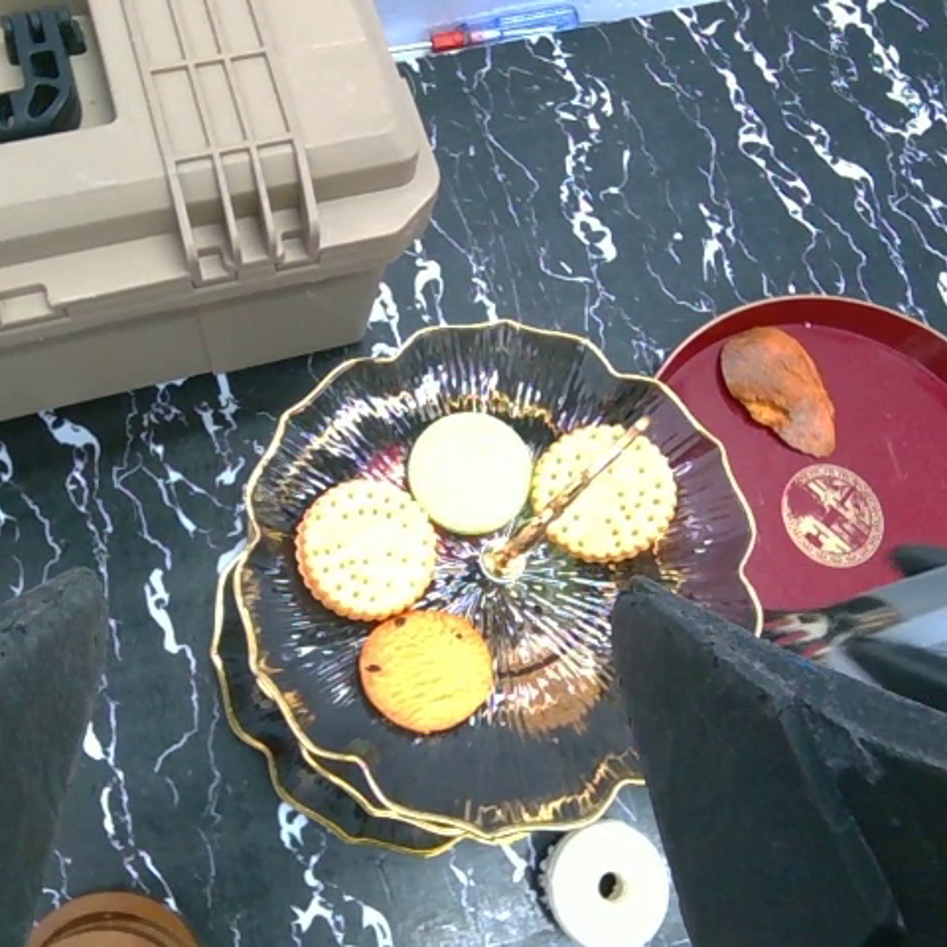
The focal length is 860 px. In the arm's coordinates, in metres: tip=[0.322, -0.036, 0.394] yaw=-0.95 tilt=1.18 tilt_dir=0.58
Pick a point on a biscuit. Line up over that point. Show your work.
Biscuit: at (429, 675)
Spot straight below the gripper: (320, 657)
Gap right in the picture ≈ 0.035 m
Gap up in the picture ≈ -0.006 m
Picture right, in the arm's axes = (cos(yaw), sin(yaw)) = (cos(-0.95), sin(-0.95)) = (0.582, -0.813)
Picture up, in the arm's axes = (-sin(yaw), cos(yaw)) = (0.813, 0.582)
Move = gap right · picture right + gap up · picture up = 0.035 · (0.582, -0.813) + (-0.006) · (0.813, 0.582) = (0.015, -0.032) m
Goal = tip + move = (0.322, -0.036) + (0.015, -0.032) = (0.337, -0.068) m
Length of the move = √(0.015² + (-0.032)²) = 0.035 m
Lined up before the move (within 0.02 m)? 0.035 ≥ 0.02, so no
